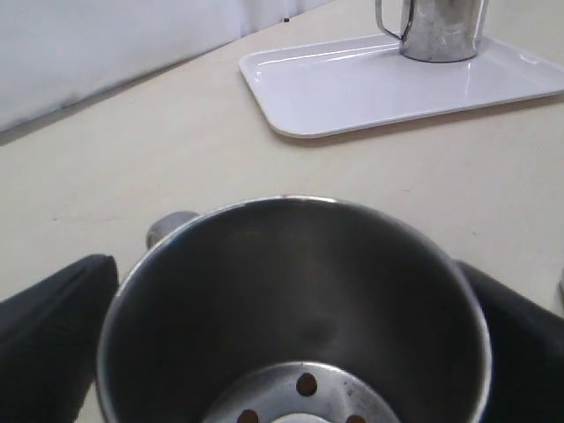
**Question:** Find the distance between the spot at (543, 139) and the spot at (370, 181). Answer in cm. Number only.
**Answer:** 12.9

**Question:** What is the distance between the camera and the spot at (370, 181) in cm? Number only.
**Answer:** 27.1

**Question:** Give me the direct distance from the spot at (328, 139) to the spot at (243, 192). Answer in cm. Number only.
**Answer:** 8.5

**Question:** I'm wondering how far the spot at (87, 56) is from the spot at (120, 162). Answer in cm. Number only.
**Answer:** 14.7

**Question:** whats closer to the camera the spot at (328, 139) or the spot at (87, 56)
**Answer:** spot at (328, 139)

